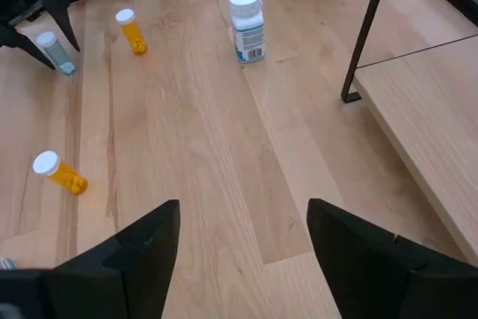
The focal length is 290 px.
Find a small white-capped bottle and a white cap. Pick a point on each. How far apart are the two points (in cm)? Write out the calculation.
Small white-capped bottle: pixel (246, 12), depth ≈ 33.9 cm
White cap: pixel (48, 159), depth ≈ 29.2 cm
Difference across the image ≈ 27.2 cm
Depth difference = 33.9 − 29.2 = 4.7 cm
Total distance = √(difference across the image² + depth difference²) = √(27.2² + 4.7²) = 27.6 cm
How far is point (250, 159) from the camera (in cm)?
32.4
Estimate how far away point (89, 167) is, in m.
0.355
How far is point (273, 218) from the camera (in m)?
0.287
